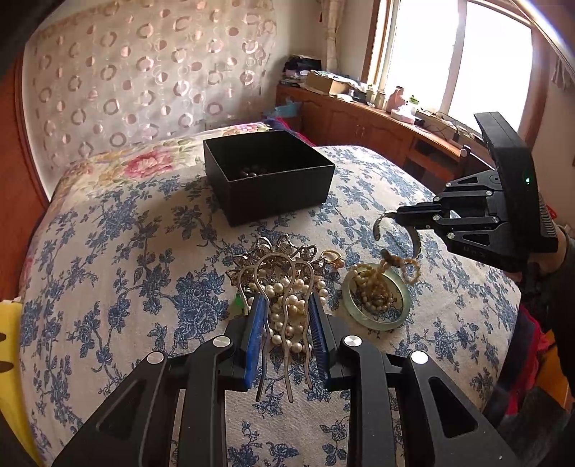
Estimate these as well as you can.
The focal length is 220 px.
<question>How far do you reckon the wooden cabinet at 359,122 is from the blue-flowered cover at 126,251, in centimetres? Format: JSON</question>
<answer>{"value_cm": 159.2}</answer>
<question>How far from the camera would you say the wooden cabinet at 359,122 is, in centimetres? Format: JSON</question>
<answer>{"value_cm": 133.2}</answer>
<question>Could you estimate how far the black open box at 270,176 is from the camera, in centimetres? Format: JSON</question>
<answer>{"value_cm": 20.8}</answer>
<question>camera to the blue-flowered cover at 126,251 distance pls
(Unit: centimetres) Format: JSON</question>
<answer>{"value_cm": 19.1}</answer>
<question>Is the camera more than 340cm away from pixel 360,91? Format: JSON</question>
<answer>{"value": false}</answer>
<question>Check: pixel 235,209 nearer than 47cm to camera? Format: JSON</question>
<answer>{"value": true}</answer>
